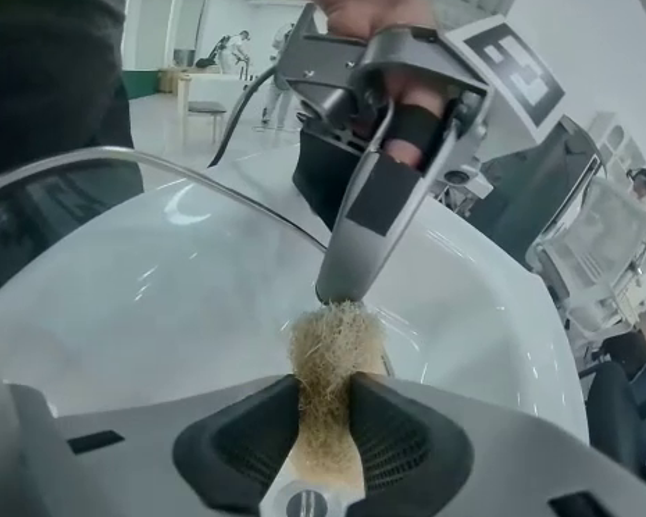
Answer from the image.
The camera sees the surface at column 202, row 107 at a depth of 1525 millimetres.
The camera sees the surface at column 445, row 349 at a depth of 200 millimetres.
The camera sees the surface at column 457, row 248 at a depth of 216 millimetres.
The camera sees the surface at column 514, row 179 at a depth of 856 millimetres.
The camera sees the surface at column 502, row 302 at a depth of 182 millimetres.
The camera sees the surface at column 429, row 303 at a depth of 229 millimetres.
